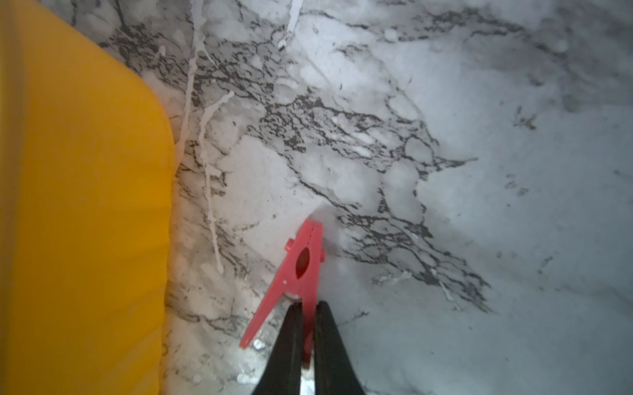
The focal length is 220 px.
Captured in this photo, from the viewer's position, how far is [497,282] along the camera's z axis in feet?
0.29

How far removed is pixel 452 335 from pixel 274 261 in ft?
0.26

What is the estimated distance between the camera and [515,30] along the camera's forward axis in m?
0.09

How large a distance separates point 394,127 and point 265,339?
0.341 ft

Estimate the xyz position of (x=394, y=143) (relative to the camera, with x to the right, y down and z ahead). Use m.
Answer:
(0.036, -0.019, 0.094)

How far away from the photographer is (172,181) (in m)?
0.10

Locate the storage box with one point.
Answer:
(86, 205)

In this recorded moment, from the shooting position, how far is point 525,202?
3.46 inches

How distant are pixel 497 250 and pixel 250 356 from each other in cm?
11.3

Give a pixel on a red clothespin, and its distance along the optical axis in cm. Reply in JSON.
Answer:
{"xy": [301, 270], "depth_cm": 9.3}

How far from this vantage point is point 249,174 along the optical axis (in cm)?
10.1

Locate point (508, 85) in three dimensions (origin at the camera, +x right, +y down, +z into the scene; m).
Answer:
(0.080, -0.040, 0.089)

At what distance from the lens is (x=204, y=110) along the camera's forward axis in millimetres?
104

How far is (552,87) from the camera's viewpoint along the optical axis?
87 millimetres

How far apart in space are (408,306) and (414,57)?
0.321ft

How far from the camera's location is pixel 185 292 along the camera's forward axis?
10.4cm
